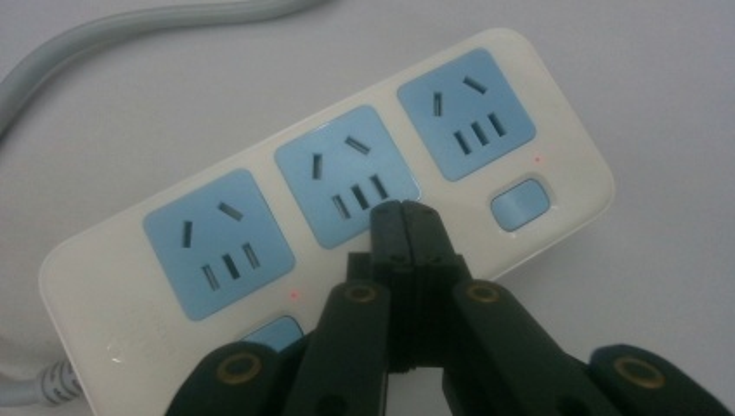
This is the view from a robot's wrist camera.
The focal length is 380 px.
Q: Find a switch. Give the pixel, then the depth in meters. If something is missing from the image, reply 'skip'.
A: (x=519, y=203), 0.115 m
Q: How far from the camera would you say the spot at (x=149, y=389) is?
A: 0.102 m
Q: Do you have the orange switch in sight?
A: No
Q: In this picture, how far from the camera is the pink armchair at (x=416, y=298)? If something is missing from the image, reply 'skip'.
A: skip
